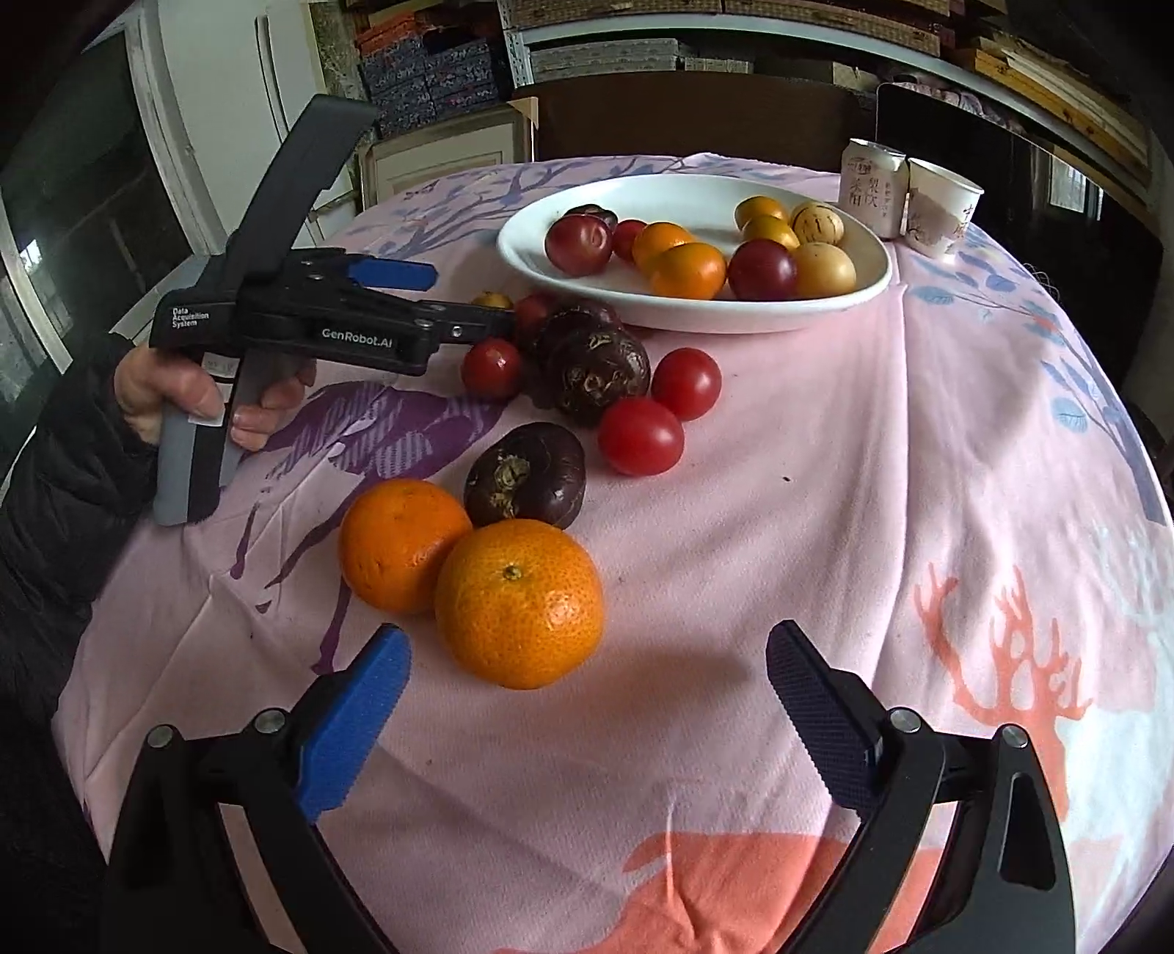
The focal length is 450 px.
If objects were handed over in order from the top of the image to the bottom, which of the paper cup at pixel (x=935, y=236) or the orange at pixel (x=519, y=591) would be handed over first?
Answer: the paper cup
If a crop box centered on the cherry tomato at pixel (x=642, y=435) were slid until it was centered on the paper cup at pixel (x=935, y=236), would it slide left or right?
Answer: right
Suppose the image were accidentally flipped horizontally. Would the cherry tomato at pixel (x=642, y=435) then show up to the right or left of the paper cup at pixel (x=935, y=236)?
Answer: right
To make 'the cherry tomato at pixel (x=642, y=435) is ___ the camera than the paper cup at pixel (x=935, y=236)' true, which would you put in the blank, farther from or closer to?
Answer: closer to
